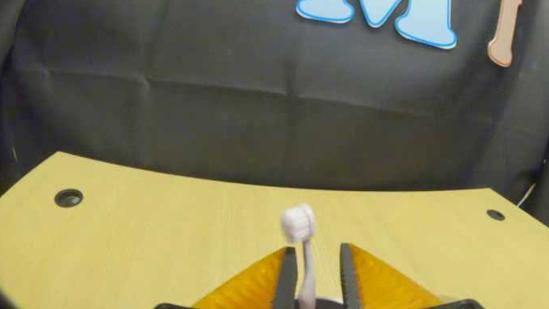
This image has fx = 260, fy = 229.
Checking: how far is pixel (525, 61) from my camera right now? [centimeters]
Looks like 40.8cm.
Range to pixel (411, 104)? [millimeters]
It's 529mm away.
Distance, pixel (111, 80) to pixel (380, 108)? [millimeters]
Approximately 624mm.
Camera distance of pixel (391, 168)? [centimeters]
59.2cm from the camera.
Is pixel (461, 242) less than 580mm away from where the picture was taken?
yes
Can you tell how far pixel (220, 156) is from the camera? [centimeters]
Somewhere near 56.4cm.
